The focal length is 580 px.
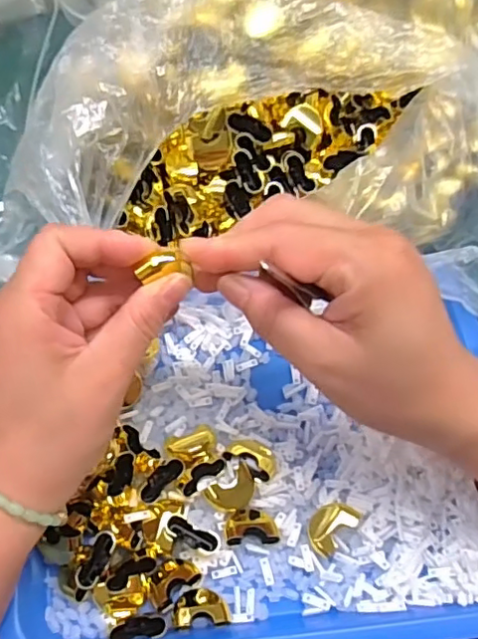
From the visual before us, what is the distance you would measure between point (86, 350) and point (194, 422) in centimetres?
10.8

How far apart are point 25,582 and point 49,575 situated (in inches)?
0.77

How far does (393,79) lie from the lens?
345 mm

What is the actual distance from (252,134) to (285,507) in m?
0.232

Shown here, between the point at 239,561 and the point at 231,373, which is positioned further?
the point at 231,373

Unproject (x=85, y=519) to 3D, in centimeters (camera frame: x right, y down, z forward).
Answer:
(-8.2, 10.6, 29.3)

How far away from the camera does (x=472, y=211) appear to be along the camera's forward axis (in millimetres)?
404

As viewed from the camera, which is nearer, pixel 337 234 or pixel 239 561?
pixel 337 234

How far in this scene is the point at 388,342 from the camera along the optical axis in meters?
0.241

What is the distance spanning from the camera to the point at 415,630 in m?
0.282

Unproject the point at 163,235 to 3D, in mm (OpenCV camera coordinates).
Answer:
(-49, -50, 382)

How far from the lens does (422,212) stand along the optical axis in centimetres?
38.5

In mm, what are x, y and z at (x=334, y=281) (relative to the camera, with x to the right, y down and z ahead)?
(37, -13, 244)

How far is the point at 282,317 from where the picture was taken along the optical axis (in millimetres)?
257

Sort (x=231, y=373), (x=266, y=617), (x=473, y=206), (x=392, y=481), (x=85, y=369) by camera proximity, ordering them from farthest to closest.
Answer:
(x=473, y=206)
(x=231, y=373)
(x=392, y=481)
(x=266, y=617)
(x=85, y=369)

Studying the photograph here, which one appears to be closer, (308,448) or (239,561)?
(239,561)

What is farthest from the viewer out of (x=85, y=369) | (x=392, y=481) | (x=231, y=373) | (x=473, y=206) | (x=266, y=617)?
(x=473, y=206)

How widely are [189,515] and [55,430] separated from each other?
10.7 centimetres

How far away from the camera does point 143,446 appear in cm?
32.6

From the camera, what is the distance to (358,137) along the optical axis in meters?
0.414

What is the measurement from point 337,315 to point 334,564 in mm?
144

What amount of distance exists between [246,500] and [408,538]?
3.54 inches

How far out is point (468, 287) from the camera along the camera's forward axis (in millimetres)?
360
